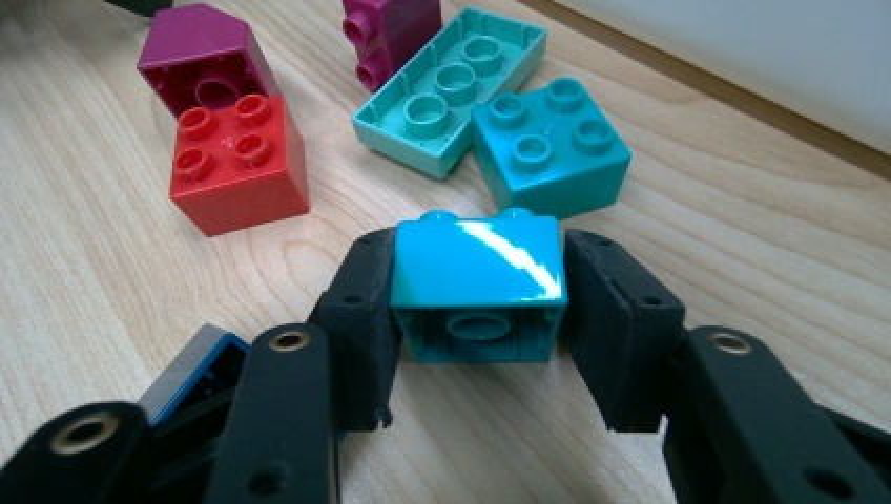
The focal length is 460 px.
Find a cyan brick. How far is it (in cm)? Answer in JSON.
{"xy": [478, 276], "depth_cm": 8.2}
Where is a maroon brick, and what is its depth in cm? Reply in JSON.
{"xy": [204, 57], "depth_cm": 12.8}
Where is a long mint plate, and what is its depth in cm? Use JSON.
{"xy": [452, 89], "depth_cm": 13.7}
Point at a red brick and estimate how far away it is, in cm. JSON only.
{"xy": [236, 162], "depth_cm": 12.2}
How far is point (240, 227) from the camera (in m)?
0.133
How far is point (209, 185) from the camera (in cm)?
11.8
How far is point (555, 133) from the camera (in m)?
0.116
